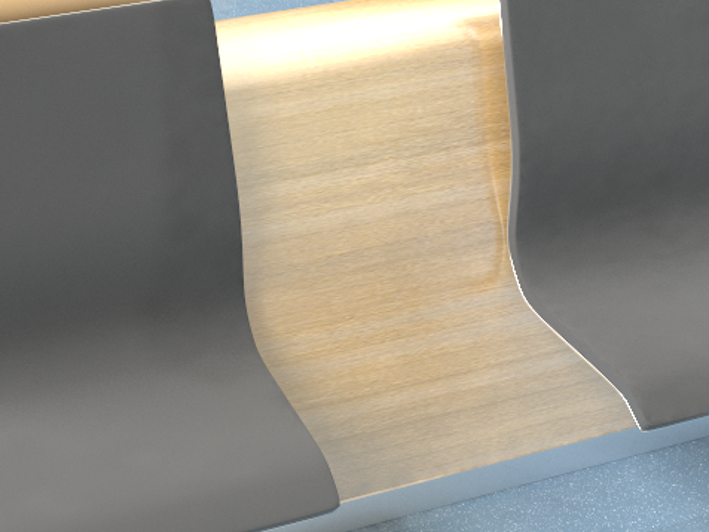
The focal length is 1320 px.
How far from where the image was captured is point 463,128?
2.17 metres

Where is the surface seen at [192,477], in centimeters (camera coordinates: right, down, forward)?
(-22, 29, 177)

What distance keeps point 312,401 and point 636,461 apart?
642mm

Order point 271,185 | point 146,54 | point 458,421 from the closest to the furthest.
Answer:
point 146,54 → point 271,185 → point 458,421

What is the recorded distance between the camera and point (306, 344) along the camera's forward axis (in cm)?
215

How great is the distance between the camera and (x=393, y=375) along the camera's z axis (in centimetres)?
223

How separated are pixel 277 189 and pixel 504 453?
2.14 ft

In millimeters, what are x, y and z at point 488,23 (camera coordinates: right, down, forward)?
(215, -394, 2153)

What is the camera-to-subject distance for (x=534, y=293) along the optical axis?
7.20 feet

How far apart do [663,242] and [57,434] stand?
3.56 ft

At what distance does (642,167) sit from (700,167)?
0.12 metres

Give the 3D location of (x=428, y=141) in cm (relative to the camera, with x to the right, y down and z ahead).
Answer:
(12, -20, 215)

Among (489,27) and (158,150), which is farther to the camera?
(489,27)

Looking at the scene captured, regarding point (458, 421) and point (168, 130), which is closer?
point (168, 130)

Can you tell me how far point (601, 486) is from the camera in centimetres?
238

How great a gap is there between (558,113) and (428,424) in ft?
1.86

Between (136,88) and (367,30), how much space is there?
16.2 inches

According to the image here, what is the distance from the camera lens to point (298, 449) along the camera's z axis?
1830 millimetres

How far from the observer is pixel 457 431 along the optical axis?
2300mm

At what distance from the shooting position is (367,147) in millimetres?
2112

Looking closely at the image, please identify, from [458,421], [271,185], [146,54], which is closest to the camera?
[146,54]

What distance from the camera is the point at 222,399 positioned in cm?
194
